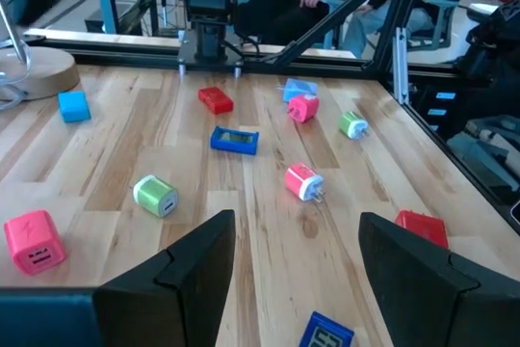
In tool coordinates, the vertical delta from the gripper's pointing axis to the pink cube seen at x=33, y=240 is 0.078 m down.
The estimated depth of the pink cube seen at x=33, y=240 from the camera is 0.249 m.
